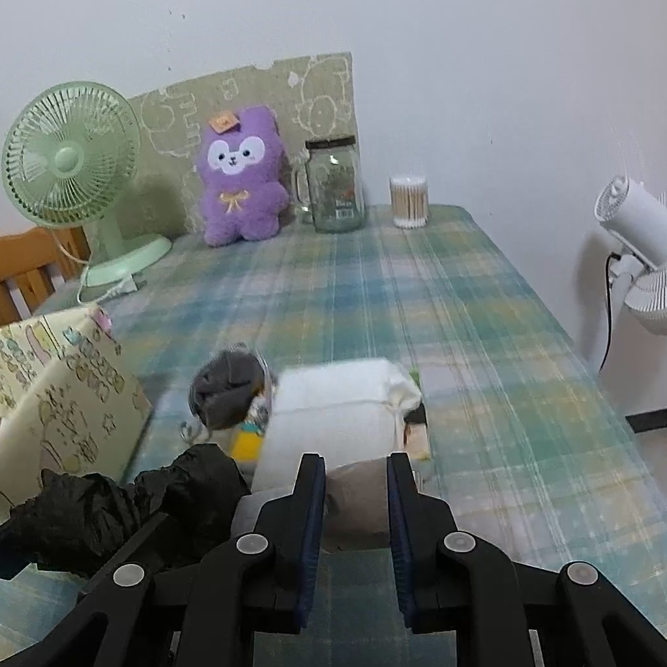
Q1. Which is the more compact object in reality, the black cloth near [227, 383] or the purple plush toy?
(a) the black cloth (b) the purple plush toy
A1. a

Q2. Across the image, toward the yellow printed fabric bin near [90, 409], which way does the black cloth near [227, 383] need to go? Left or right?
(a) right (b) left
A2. b

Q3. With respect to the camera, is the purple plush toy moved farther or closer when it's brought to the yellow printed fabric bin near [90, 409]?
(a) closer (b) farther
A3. a

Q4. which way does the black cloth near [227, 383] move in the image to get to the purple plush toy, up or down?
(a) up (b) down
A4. a

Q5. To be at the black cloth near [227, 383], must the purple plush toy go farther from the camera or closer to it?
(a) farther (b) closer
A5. b

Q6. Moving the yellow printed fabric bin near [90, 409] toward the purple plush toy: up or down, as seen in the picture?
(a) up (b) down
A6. a

